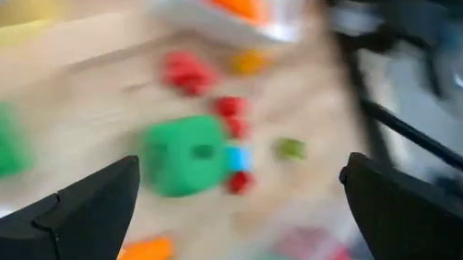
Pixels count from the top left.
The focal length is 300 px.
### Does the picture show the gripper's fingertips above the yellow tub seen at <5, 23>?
No.

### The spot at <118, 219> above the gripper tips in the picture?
No.

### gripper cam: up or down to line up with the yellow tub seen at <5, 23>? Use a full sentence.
In my own camera frame, to point at the yellow tub I have to go up.

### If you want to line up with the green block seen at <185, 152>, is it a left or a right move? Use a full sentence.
From the hand's current position, the green block seen at <185, 152> is to the left.

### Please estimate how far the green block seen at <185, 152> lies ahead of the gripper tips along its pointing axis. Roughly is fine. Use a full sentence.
Looking down the gripper's axis, the fingertips are behind the green block seen at <185, 152> by 0.17 m.

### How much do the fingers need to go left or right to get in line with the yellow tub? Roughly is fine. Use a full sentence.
Laterally, the yellow tub lies away from the gripper tips by 0.21 m to the left.

